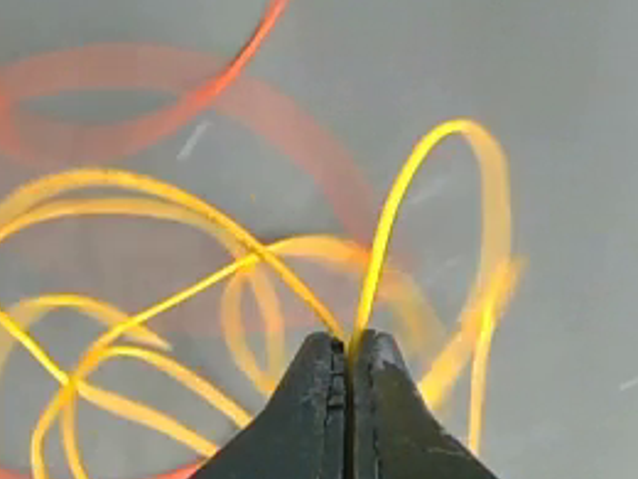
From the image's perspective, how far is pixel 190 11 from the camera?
26.6 cm

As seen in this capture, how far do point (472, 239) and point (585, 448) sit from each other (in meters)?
0.082

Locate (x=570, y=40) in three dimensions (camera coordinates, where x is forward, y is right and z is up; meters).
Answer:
(0.301, 0.080, 0.063)

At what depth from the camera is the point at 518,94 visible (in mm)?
297

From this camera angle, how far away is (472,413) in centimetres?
30.1

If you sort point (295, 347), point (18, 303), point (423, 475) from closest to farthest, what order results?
point (423, 475) → point (18, 303) → point (295, 347)

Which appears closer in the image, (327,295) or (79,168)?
(79,168)

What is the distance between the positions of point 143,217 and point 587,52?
14.9 cm

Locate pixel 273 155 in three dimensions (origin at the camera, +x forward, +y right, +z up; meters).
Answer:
(0.276, -0.013, 0.024)

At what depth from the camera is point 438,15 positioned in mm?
287

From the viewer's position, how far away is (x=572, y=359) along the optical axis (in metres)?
0.310

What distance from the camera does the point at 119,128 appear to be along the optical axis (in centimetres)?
26.3

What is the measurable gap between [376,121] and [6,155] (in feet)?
0.344

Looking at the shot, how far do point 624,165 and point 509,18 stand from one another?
0.062 metres

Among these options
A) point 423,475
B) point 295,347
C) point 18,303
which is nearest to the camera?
point 423,475

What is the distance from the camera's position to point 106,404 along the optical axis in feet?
0.878

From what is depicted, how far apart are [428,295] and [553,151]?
0.202 feet

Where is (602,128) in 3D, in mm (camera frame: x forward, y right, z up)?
(306, 91, 36)

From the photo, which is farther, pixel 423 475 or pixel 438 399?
pixel 438 399

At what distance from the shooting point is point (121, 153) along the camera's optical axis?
264 millimetres

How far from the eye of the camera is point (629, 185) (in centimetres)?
31.1

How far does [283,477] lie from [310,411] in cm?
1.9
